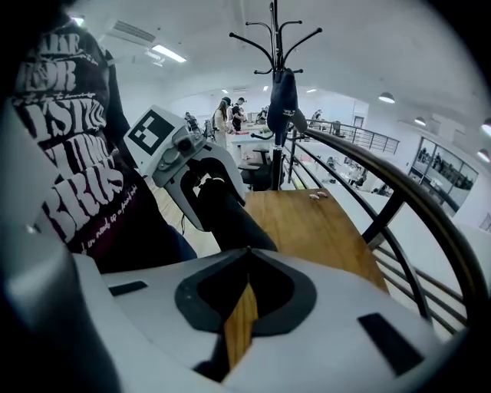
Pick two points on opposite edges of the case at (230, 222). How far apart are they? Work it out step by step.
Real size ≈ 5.3 cm
Endpoints: (214, 236), (246, 211)
Apparent size = √((246 − 214)² + (236 − 211)²) = 41 px
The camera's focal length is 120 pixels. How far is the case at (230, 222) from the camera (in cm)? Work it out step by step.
Distance from the camera = focal length × real size ÷ apparent size = 120 × 5.3 ÷ 41 = 15.5 cm
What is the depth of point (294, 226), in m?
0.46
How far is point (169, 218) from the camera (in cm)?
150.8
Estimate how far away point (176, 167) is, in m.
0.16
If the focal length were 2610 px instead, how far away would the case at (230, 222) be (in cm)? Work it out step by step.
Distance from the camera = focal length × real size ÷ apparent size = 2610 × 5.3 ÷ 41 = 337.4 cm
